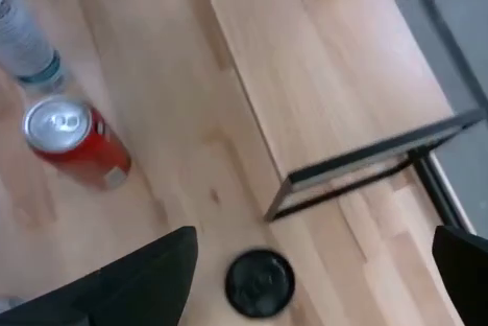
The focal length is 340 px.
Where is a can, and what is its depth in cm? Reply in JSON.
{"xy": [69, 135], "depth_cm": 29.1}
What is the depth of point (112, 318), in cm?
6.4
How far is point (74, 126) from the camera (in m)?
0.29
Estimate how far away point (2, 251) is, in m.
0.36
